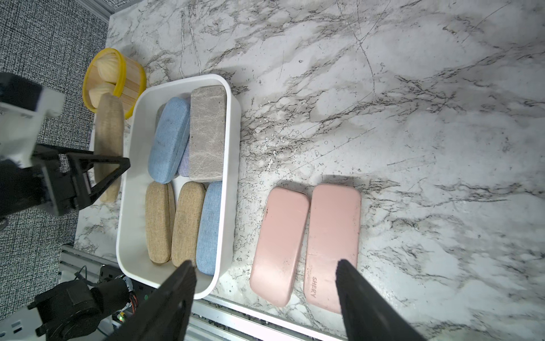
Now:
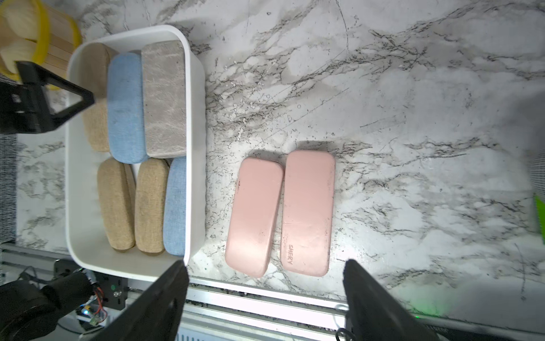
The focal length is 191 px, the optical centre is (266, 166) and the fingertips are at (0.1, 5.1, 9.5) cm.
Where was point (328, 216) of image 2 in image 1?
[353, 252]
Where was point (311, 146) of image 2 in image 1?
[337, 180]
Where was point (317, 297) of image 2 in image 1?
[340, 338]
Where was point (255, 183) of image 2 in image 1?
[282, 212]
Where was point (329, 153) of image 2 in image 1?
[355, 189]
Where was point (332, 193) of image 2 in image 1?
[358, 228]
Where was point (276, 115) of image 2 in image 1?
[304, 149]
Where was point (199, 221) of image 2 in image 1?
[228, 243]
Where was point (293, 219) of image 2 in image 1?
[318, 251]
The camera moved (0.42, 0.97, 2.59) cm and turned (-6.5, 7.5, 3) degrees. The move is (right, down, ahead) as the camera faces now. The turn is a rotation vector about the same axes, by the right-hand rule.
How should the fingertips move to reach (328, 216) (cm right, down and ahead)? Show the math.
In image 1: (353, 252)
Lens distortion: small
Without the rotation = (353, 252) rotated by (6.5, -7.5, -3) degrees = (325, 220)
Disparity in y = 220 - 216 = 4 px, too small to triangulate
Depth by eye ~ 26.1 cm
Right of the camera ~ 8.5 cm
Down from the camera ~ 6.4 cm
Offset = (right, down, depth) - fingertips = (8.5, 6.4, 26.1) - (0.1, 5.1, 9.5) = (8.4, 1.3, 16.6) cm
Between the fingers? no
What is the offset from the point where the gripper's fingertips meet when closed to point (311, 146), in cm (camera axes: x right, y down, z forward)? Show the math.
In image 1: (337, 180)
Lens distortion: small
Without the rotation = (337, 180) rotated by (6.5, -7.5, -3) degrees = (310, 155)
Disparity in y = 155 - 146 = 9 px, too small to triangulate
Depth by eye ~ 29.8 cm
Right of the camera ~ 7.1 cm
Down from the camera ~ -2.9 cm
Offset = (right, down, depth) - fingertips = (7.1, -2.9, 29.8) - (0.1, 5.1, 9.5) = (7.0, -8.0, 20.3) cm
Between the fingers? no
